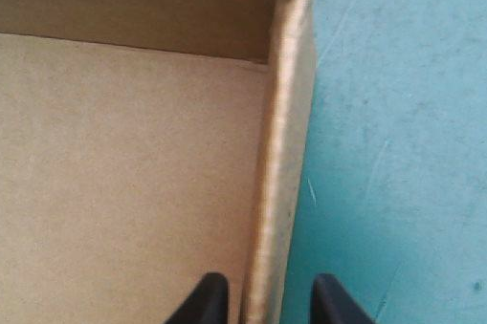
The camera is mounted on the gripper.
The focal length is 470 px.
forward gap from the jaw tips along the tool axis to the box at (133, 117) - 10 cm
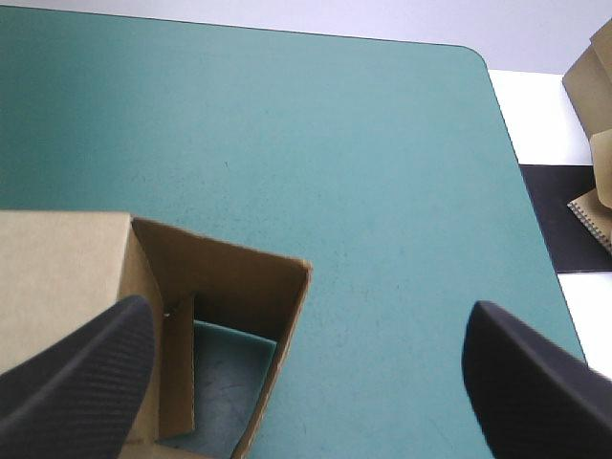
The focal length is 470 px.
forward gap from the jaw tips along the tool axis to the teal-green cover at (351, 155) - 43 cm
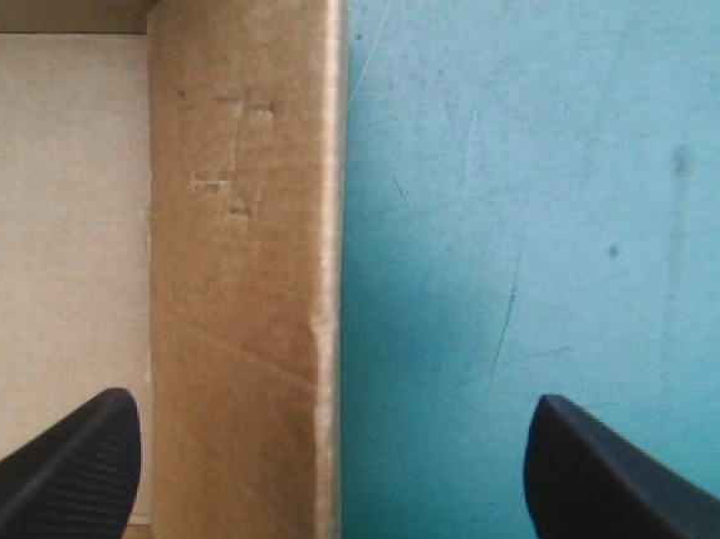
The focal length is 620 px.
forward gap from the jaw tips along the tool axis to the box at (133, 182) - 12 cm
